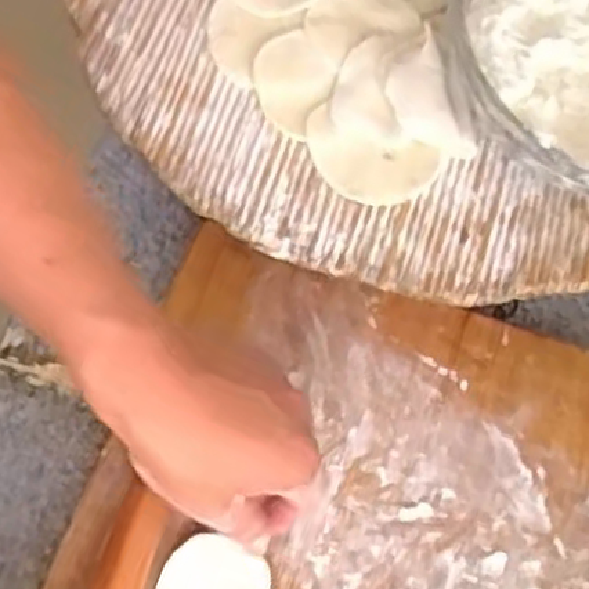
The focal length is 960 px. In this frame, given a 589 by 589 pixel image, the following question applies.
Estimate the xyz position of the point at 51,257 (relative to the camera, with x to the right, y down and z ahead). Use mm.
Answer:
(-101, -16, 403)

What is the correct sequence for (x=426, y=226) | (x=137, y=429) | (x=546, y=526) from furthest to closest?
(x=546, y=526), (x=426, y=226), (x=137, y=429)

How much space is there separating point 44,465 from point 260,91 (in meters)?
0.243

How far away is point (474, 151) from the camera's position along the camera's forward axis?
1.683 ft

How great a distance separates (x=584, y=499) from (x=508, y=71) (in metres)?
0.259

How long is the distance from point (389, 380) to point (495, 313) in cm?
8.3

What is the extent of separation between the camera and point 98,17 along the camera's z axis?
52.2 centimetres

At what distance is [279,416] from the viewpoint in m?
0.456

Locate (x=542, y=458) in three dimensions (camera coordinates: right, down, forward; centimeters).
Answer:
(14.6, 9.5, 56.6)

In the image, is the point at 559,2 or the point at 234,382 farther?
the point at 559,2

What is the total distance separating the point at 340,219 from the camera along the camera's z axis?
1.612 ft

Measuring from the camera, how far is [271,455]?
448mm

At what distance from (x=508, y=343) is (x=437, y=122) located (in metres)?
0.155

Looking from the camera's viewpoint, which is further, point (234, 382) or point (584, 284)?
point (584, 284)

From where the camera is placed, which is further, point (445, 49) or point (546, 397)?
point (546, 397)

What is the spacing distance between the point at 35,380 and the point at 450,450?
0.807 feet

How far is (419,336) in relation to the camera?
1.894ft

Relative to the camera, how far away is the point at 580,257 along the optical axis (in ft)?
1.642

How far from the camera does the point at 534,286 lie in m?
0.492

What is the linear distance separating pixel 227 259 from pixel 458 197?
15.1cm

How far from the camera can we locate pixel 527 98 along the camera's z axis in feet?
1.483

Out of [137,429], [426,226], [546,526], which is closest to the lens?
[137,429]

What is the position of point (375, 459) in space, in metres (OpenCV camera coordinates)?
(0.047, 0.094, 0.556)
